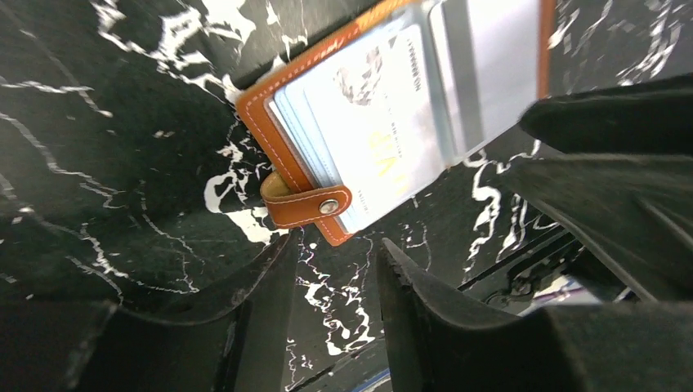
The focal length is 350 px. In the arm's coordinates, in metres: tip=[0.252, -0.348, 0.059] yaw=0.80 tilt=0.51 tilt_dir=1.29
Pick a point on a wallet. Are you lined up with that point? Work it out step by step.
Wallet: at (485, 104)
Where the gripper would land: (314, 212)
Error right in the picture ~ 0.102 m
Error up in the picture ~ 0.033 m
Picture right, in the arm's axes = (cos(yaw), sin(yaw)) = (cos(0.80), sin(0.80)) = (0.697, 0.717)
Picture up, in the arm's axes = (-sin(yaw), cos(yaw)) = (-0.717, 0.697)
Move = error right * picture right + error up * picture up = 0.102 * (0.697, 0.717) + 0.033 * (-0.717, 0.697) = (0.047, 0.096) m
New position = tip + move = (0.252, -0.348) + (0.047, 0.096) = (0.299, -0.252) m
Distance to move = sqrt(0.047**2 + 0.096**2) = 0.107 m
Lined up (within 0.02 m)? 0.107 >= 0.02, so no
